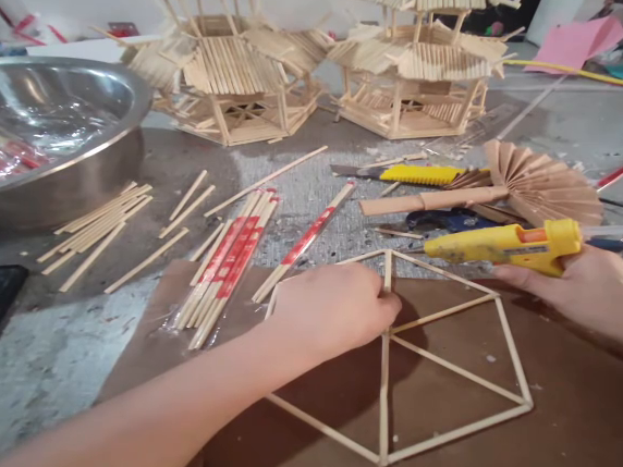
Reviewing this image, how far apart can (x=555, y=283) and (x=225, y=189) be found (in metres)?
0.331

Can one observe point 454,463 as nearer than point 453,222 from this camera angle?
Yes

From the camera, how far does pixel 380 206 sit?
30.3 centimetres

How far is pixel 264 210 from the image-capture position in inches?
14.20

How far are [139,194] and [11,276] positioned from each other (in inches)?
5.59

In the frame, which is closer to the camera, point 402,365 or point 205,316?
point 402,365

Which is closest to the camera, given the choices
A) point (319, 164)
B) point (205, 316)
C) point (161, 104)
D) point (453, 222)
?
point (205, 316)

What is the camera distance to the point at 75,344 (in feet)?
0.914

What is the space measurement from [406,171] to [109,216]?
313mm

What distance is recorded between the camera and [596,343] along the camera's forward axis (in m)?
0.228

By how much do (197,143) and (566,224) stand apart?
0.427 meters

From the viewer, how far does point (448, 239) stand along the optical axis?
0.247 meters

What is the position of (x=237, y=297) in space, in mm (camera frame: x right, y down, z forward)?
(-58, 69, 288)

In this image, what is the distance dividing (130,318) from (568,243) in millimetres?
325

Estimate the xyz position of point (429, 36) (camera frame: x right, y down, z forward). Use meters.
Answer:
(0.150, -0.333, 0.430)

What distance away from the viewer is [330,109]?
1.662 feet

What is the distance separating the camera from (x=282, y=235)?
33.9 cm

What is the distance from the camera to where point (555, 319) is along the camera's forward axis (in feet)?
0.800

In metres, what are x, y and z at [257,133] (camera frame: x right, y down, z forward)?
(-0.067, -0.171, 0.462)

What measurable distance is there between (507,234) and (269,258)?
7.82 inches

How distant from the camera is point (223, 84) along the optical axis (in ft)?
1.241

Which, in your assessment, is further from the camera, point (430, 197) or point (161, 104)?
point (161, 104)

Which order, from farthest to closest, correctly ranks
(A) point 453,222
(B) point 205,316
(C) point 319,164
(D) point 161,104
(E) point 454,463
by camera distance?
1. (D) point 161,104
2. (C) point 319,164
3. (A) point 453,222
4. (B) point 205,316
5. (E) point 454,463
